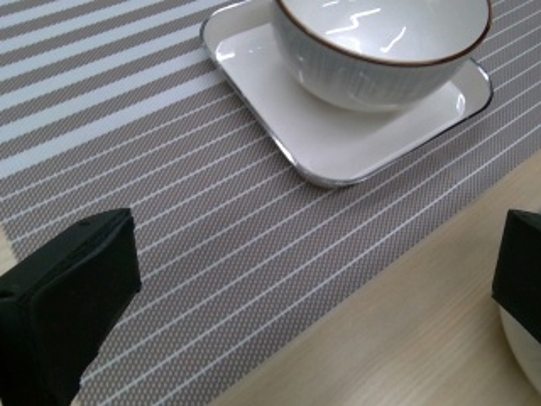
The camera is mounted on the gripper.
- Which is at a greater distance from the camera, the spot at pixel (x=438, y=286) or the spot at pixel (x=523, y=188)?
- The spot at pixel (x=523, y=188)
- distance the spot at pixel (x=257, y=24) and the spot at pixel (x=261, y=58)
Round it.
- Approx. 3 cm
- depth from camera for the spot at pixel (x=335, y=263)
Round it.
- Approx. 19 cm
